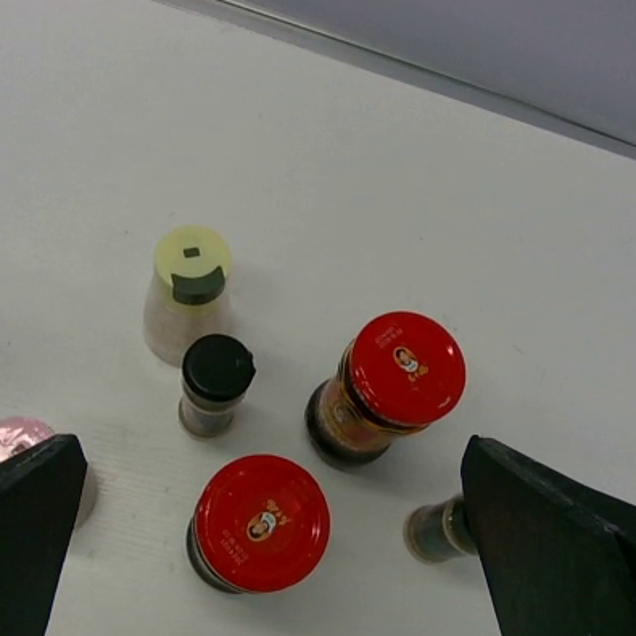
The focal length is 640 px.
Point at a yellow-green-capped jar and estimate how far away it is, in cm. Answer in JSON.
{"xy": [190, 290], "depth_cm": 37.1}
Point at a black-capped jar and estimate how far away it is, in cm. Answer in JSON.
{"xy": [218, 380], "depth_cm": 35.7}
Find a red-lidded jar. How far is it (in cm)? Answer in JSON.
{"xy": [261, 525], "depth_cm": 30.4}
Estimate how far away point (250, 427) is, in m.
0.46
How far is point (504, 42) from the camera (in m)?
0.59
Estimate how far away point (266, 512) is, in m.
0.31
